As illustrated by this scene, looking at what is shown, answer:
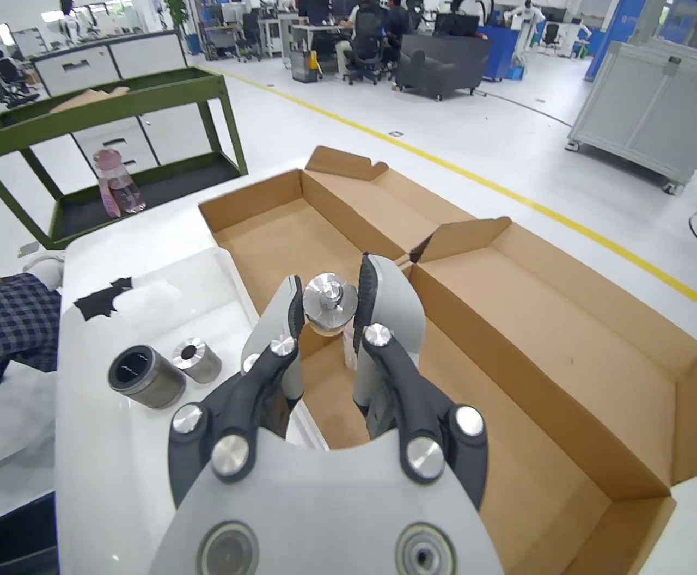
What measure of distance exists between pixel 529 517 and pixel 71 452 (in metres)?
0.412

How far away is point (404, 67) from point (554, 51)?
551.4 cm

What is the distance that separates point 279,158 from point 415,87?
2.782 metres

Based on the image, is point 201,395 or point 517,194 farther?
point 517,194

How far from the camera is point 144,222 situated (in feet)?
1.770

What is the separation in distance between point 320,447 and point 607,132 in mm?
3286

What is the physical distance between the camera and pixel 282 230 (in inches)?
19.63

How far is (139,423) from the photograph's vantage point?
0.289m

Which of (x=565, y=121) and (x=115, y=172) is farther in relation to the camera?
(x=565, y=121)

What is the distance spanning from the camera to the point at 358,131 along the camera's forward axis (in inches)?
102.08

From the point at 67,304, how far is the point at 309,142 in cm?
236.1

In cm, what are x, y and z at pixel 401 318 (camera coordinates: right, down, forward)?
(2.3, 1.6, 10.5)

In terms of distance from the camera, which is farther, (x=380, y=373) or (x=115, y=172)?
(x=115, y=172)

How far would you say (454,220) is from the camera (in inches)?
20.83

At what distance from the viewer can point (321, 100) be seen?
3378 millimetres

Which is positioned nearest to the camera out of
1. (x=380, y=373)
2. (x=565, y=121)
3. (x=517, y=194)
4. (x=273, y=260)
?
(x=380, y=373)

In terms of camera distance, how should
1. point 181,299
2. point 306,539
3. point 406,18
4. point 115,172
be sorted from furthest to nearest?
point 406,18
point 115,172
point 181,299
point 306,539

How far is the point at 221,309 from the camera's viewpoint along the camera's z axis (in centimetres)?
39.1

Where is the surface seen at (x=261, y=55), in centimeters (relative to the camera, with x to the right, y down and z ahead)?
(-170.1, -463.5, 518.1)

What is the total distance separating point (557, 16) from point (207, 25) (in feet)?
25.504

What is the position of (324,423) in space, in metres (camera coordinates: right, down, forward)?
(-0.021, 0.159, 0.282)

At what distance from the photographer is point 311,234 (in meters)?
0.485

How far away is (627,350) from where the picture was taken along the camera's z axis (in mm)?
312
